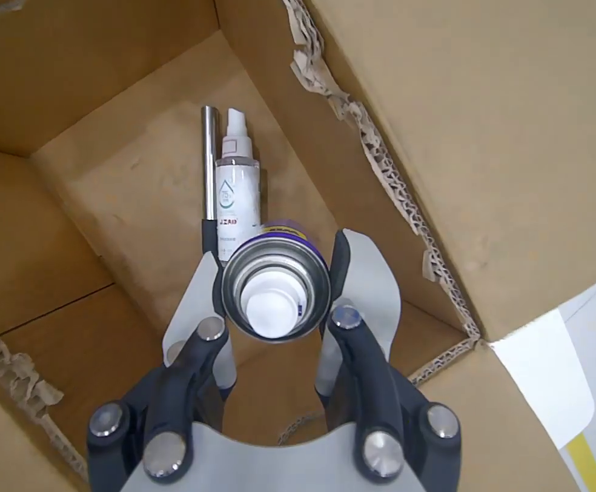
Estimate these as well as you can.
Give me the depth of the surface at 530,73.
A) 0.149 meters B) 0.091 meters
A)
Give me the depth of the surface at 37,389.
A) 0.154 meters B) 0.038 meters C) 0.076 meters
A)
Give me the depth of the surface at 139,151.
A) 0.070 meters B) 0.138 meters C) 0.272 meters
C)
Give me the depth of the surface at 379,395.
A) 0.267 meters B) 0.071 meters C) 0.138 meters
B)
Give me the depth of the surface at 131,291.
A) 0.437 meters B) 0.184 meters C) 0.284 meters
C)
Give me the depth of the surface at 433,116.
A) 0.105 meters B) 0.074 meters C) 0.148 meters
C)
